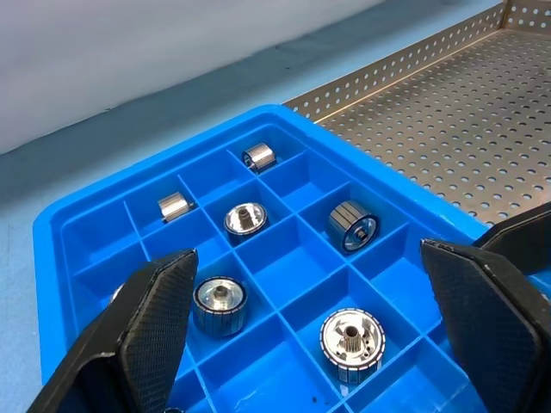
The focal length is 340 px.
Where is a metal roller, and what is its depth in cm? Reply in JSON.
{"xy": [219, 297], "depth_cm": 21.9}
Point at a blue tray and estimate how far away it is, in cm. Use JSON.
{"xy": [104, 230], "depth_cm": 28.8}
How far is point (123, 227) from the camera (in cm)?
29.6
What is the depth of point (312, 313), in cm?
21.6
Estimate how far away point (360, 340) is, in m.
0.183
